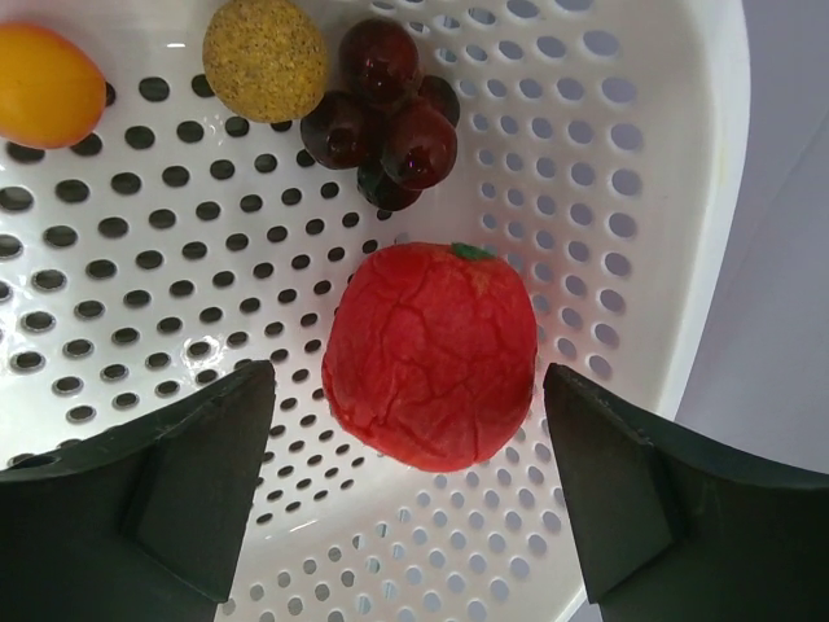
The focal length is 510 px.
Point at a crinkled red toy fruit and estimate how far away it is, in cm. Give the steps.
Pixel: (430, 359)
Endpoints: (404, 462), (465, 245)
Span in the image = √((465 − 404)² + (462 − 245)²) = 225 px
Real span ≈ 6.4 cm
Distance = focal length × real span ÷ span in the image = 510 × 6.4 ÷ 225 = 14.5 cm
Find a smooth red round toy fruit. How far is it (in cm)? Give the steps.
Pixel: (419, 158)
Endpoints: (386, 173), (449, 123)
Span in the image = √((449 − 386)² + (173 − 123)²) = 80 px
Real span ≈ 2.0 cm
Distance = focal length × real span ÷ span in the image = 510 × 2.0 ÷ 80 = 12.8 cm
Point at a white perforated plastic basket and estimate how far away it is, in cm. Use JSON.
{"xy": [176, 249], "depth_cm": 14.2}
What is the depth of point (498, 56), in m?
0.123
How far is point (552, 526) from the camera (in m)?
0.188
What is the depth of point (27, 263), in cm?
12.6
